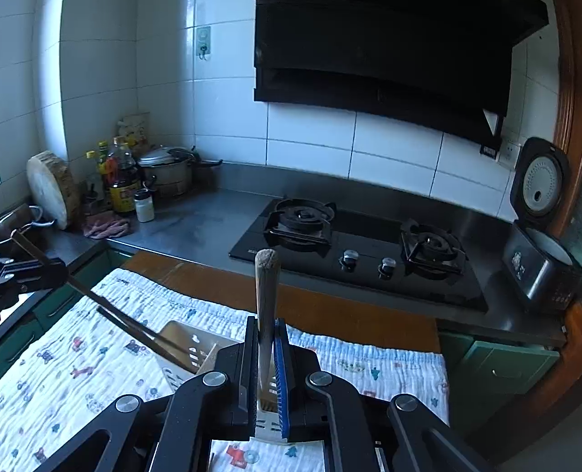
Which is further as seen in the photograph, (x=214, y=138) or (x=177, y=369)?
(x=214, y=138)

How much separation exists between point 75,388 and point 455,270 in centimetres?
97.1

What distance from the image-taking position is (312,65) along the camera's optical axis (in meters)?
0.777

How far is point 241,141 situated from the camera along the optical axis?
1.060 m

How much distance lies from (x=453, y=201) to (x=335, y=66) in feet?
2.121

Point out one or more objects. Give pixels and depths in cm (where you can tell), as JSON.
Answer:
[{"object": "chopstick", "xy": [113, 310]}, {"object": "holder", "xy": [190, 349], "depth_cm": 33.5}, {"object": "wooden handle", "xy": [266, 301]}]

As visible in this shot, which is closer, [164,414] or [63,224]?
[164,414]

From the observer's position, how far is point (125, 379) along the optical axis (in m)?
0.357

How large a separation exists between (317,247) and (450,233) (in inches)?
18.86

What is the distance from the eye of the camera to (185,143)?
111.7cm

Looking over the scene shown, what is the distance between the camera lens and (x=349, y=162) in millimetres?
1000

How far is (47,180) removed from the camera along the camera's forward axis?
25.33 inches

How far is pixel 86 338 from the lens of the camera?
410mm

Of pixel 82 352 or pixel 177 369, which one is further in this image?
pixel 82 352

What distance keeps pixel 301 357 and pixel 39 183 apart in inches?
42.98

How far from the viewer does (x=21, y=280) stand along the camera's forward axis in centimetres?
11.6

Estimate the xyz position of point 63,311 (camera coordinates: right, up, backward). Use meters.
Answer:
(-0.672, -0.216, -0.602)

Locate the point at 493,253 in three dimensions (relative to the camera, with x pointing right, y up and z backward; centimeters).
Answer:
(80.4, -5.0, -88.8)
